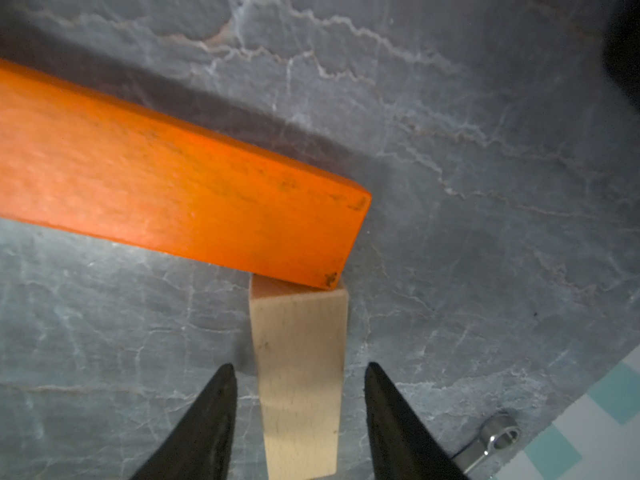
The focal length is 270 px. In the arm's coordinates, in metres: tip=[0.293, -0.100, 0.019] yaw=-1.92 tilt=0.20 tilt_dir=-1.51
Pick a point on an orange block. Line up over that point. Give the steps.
Orange block: at (55, 155)
Going straight down, the gripper lands at: (302, 385)
Gap right in the picture ≈ -0.054 m
Gap up in the picture ≈ 0.075 m
Picture right, in the arm's axes = (cos(yaw), sin(yaw)) = (cos(-1.92), sin(-1.92)) = (-0.342, -0.940)
Picture up, in the arm's axes = (-sin(yaw), cos(yaw)) = (0.940, -0.342)
Move = gap right × picture right + gap up × picture up = -0.054 × (-0.342, -0.940) + 0.075 × (0.940, -0.342) = (0.089, 0.025) m
Goal = tip + move = (0.293, -0.100) + (0.089, 0.025) = (0.382, -0.075) m
Distance to move = √(0.089² + 0.025²) = 0.092 m
Lined up before moving (within 0.02 m)? 0.092 ≥ 0.02, so no
